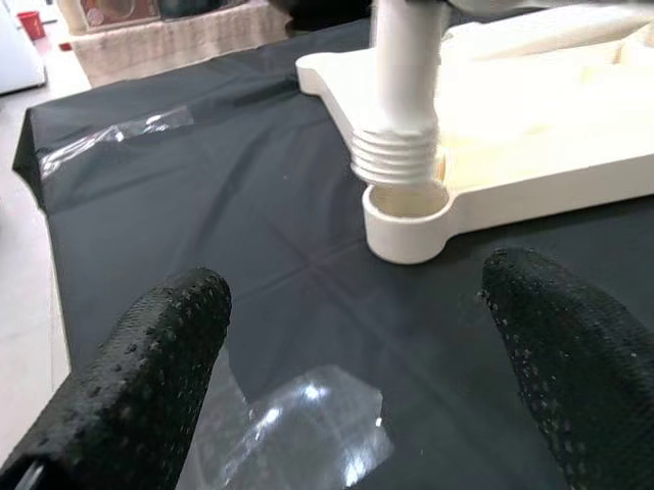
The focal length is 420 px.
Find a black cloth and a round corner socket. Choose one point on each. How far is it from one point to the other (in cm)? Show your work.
Black cloth: pixel (246, 193), depth ≈ 35.3 cm
Round corner socket: pixel (407, 218), depth ≈ 26.7 cm
Offset across the image ≈ 12.4 cm
Depth offset = 35.3 - 26.7 = 8.6 cm
Distance = sqrt(offset across the image^2 + depth offset^2) = sqrt(12.4^2 + 8.6^2) = 15.1 cm
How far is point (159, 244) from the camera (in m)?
0.31
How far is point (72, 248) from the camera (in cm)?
32.2
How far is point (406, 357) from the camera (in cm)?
21.6
